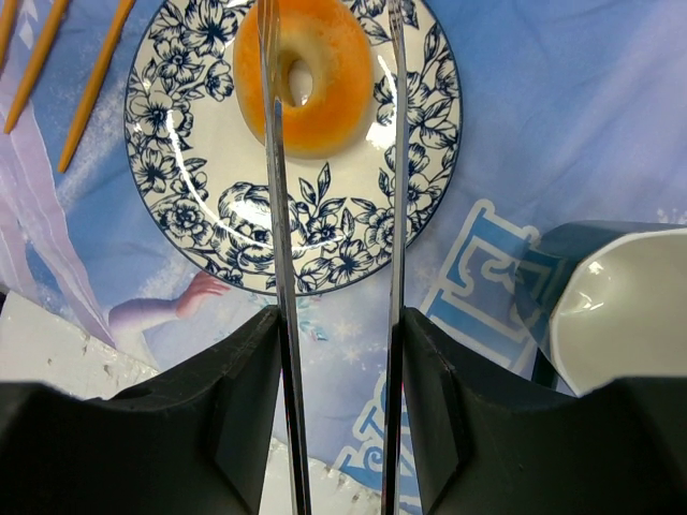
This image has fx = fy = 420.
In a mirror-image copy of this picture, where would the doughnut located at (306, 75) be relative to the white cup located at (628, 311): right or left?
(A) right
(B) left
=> (A)
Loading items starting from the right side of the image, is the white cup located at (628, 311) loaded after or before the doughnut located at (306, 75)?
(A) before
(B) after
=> (A)
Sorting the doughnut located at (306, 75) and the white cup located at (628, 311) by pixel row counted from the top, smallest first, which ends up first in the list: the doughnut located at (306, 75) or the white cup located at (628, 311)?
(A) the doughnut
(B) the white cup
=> (A)
